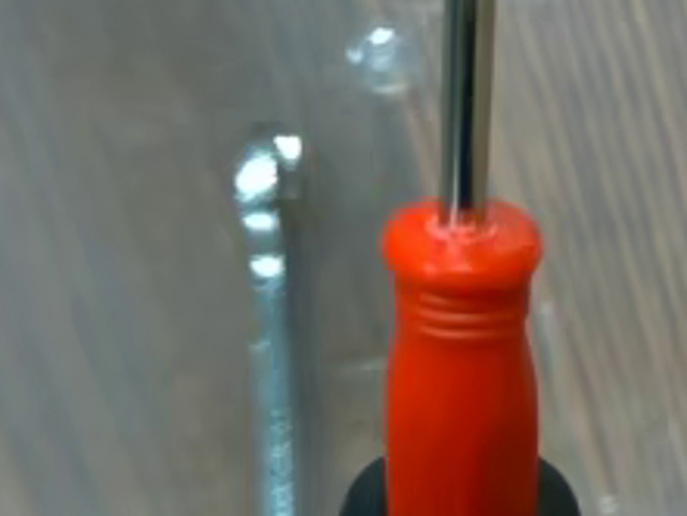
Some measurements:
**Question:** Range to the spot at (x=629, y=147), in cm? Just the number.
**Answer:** 15.1

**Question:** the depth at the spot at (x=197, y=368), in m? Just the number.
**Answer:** 0.165

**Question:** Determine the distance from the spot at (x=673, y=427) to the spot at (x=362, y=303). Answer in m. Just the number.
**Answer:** 0.054

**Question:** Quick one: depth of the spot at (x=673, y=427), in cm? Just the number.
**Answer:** 15.7

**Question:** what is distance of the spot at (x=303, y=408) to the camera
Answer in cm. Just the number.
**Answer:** 16.4

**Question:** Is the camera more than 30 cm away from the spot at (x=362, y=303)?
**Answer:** No.

